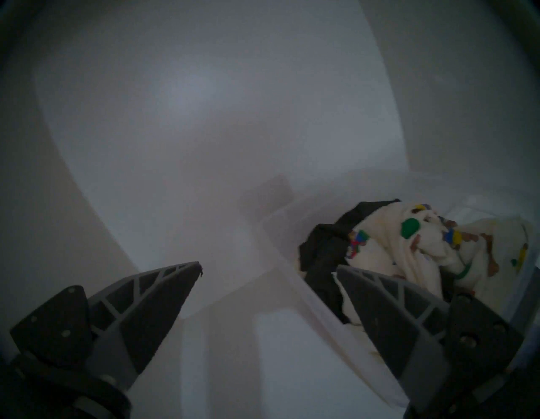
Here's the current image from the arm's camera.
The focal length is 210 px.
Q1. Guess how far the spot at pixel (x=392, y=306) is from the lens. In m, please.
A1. 0.067 metres

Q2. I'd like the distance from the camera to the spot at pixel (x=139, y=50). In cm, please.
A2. 40.1 centimetres

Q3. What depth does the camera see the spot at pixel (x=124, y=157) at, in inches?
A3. 17.6 inches

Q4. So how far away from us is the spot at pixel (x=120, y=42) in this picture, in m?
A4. 0.380 metres

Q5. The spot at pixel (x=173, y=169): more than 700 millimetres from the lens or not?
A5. no

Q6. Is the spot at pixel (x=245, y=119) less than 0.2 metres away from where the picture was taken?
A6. no

